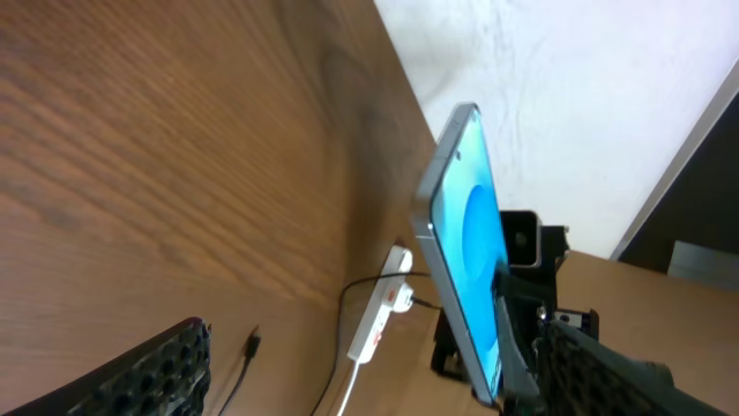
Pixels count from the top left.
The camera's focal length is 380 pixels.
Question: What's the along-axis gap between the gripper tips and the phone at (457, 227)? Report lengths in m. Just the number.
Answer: 0.055

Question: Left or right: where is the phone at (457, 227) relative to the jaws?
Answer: right

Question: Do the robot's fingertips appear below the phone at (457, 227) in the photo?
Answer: yes

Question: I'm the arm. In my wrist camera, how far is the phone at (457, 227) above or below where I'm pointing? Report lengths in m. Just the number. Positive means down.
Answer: -0.003

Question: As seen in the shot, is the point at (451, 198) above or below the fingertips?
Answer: above

